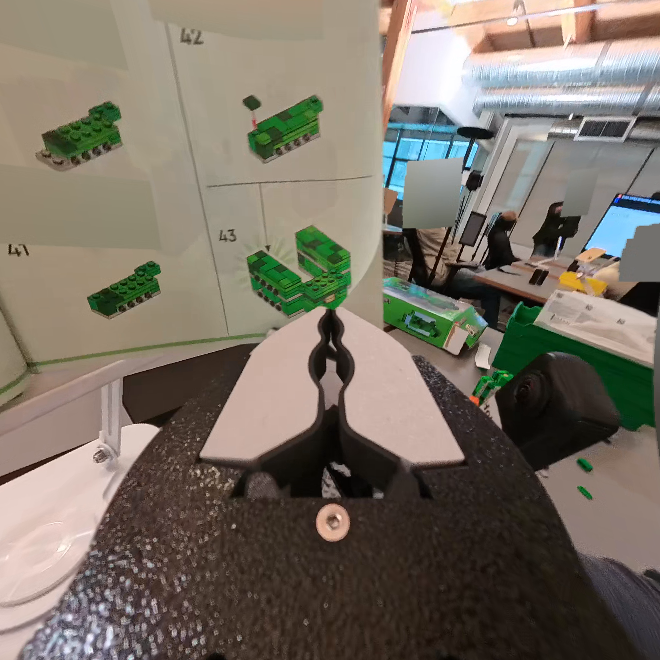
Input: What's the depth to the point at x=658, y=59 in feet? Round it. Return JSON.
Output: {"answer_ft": 10}
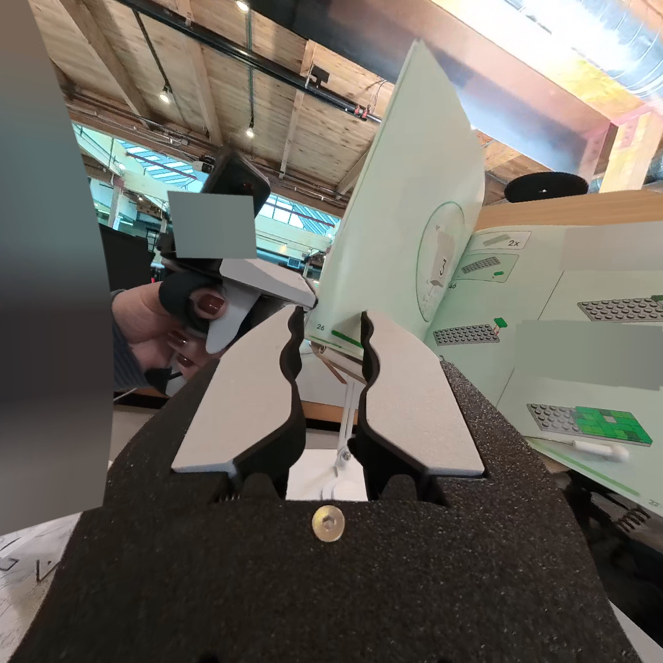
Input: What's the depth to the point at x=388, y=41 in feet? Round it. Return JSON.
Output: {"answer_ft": 6}
